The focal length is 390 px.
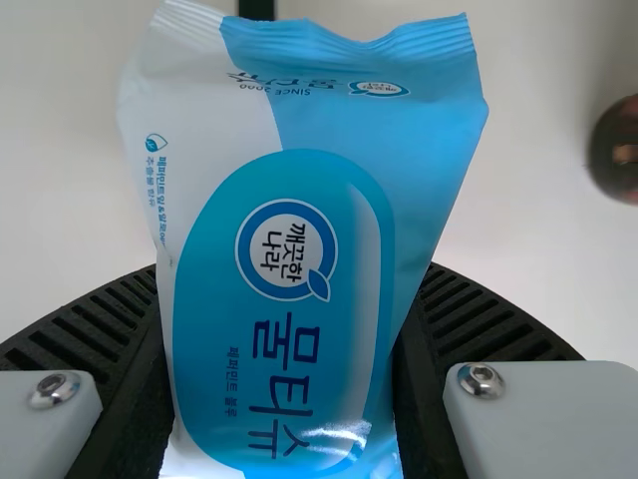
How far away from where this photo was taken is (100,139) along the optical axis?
206 mm

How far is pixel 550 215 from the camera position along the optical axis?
0.225m

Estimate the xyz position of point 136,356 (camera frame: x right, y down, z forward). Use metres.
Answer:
(-0.036, 0.023, 0.075)

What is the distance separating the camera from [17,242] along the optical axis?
210 mm

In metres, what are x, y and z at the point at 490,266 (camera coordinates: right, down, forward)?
(0.100, 0.016, 0.227)

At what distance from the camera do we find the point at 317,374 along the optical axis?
7.9 centimetres

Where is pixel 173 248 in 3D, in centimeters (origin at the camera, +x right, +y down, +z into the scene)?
(-2.9, 0.2, 7.7)

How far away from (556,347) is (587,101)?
0.204 metres

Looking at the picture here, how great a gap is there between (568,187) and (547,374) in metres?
0.200

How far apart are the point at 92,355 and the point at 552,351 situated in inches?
3.44

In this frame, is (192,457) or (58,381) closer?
(58,381)

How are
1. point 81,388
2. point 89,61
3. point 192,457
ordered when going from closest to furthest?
1. point 81,388
2. point 192,457
3. point 89,61

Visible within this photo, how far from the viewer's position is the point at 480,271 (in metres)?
0.228

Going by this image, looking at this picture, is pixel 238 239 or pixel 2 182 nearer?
pixel 238 239

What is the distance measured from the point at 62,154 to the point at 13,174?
0.028 meters

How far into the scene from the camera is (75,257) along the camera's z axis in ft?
0.699

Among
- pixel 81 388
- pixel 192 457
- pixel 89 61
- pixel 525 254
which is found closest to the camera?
pixel 81 388

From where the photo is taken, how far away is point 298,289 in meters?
0.076

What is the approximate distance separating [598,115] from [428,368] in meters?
0.223

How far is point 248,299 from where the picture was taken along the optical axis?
76 mm

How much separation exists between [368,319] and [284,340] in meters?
0.017

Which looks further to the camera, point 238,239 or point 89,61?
point 89,61

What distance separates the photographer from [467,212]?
22.3 centimetres
